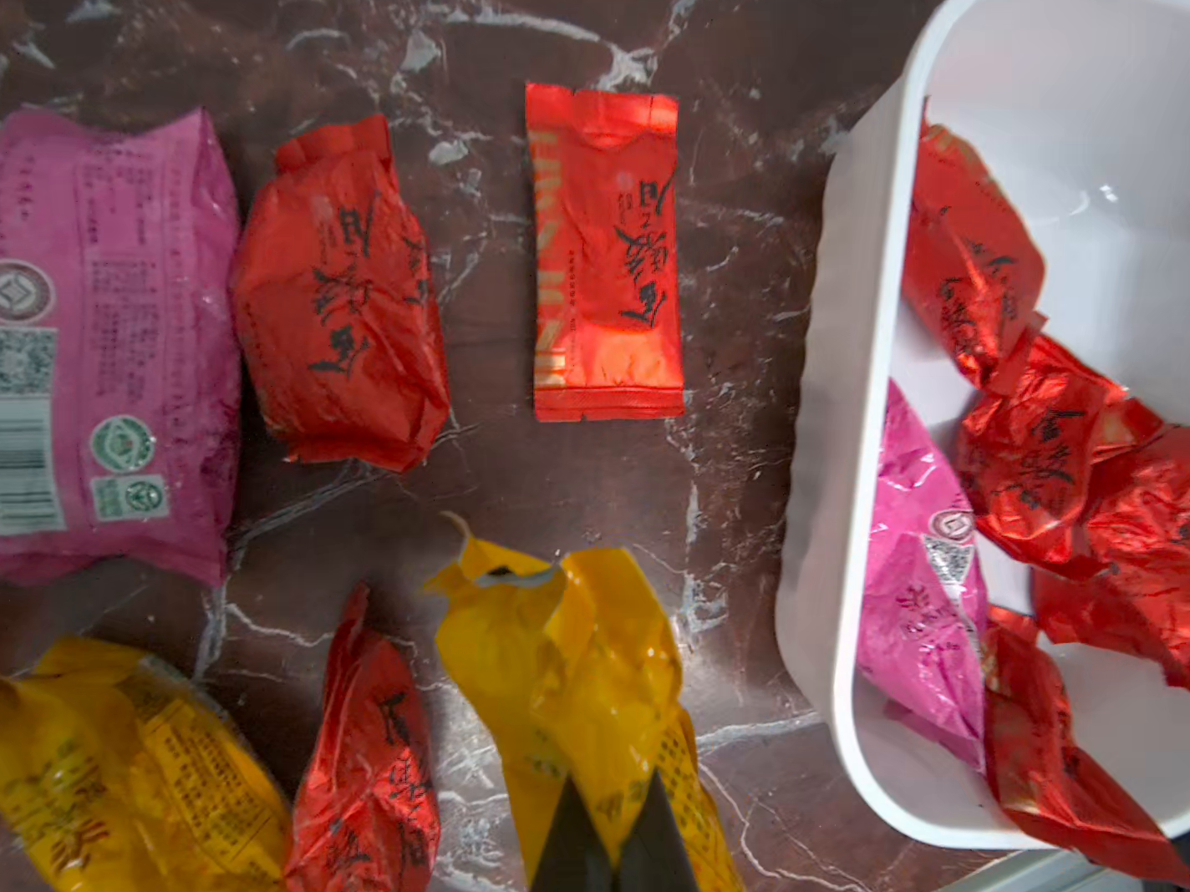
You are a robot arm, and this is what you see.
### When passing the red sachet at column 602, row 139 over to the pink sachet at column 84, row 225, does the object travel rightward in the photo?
no

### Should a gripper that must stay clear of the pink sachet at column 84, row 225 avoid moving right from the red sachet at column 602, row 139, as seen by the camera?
no

